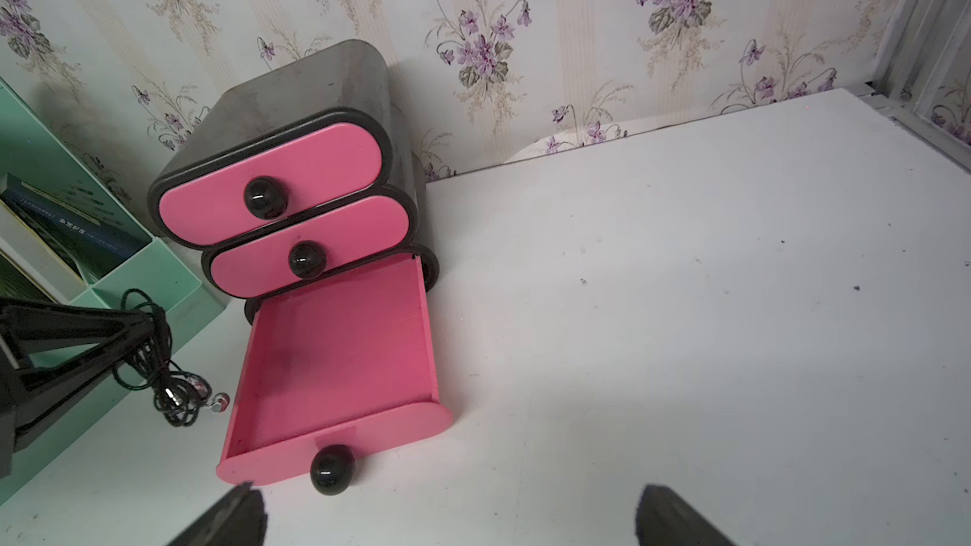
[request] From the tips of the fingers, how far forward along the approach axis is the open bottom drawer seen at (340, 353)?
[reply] 0.236 metres forward.
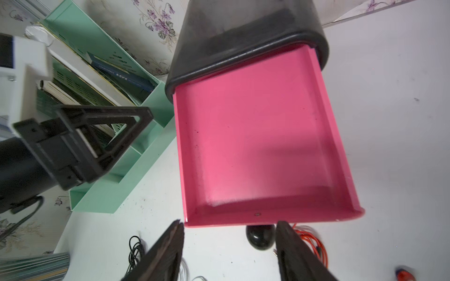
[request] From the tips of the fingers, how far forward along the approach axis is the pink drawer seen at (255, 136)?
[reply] 0.111 metres forward.
